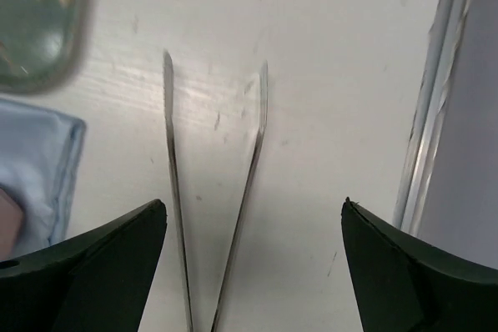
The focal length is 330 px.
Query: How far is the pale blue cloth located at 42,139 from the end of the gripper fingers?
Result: 20.4 centimetres.
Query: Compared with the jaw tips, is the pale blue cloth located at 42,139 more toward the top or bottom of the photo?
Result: Top.
